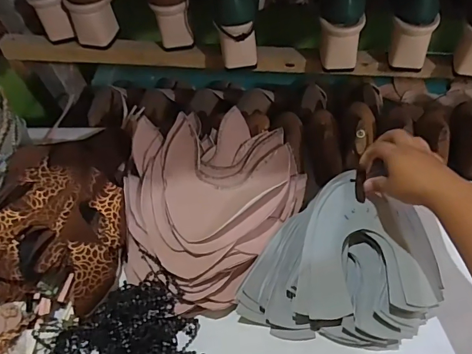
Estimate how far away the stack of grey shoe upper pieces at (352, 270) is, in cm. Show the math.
Edges: (396, 201), (292, 340)
Physical size ≈ 21.1 cm
Size in pixels = √((396 − 292)² + (340 − 201)²) = 174 px
Focal length ≈ 410 px
Distance from the camera = focal length × physical size ÷ size in pixels = 410 × 21.1 ÷ 174 = 49.7 cm
